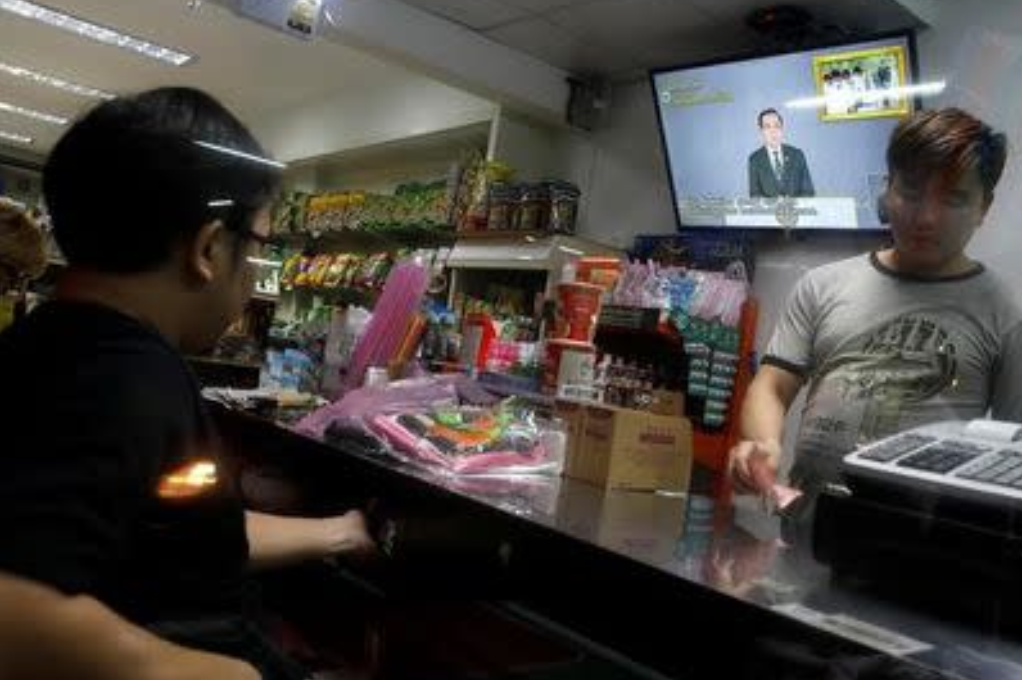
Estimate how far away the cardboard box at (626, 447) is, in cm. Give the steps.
Endpoints: (565, 444), (693, 455)
Physical span ~ 23.4 cm
Apparent span = sqrt((693 - 565)**2 + (455 - 444)**2) = 128 px
Focal length ~ 880 px
Depth = focal length * physical span / apparent span = 880 * 23.4 / 128 = 160.9 cm
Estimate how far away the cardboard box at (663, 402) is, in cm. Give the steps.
Endpoints: (646, 407), (684, 412)
Physical span ~ 10.1 cm
Apparent span = sqrt((684 - 646)**2 + (412 - 407)**2) = 38 px
Depth = focal length * physical span / apparent span = 880 * 10.1 / 38 = 233.9 cm
